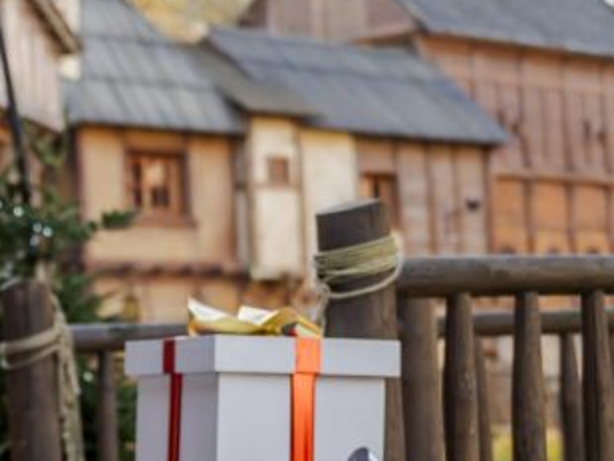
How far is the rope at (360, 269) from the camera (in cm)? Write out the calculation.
Endpoints: (315, 280), (405, 256)
Real size ~ 19.6 cm
Size in the image = sqrt((405 - 315)**2 + (280 - 256)**2) = 93 px
Focal length ~ 2210 px
Distance = focal length * real size / size in the image = 2210 * 19.6 / 93 = 465.8 cm
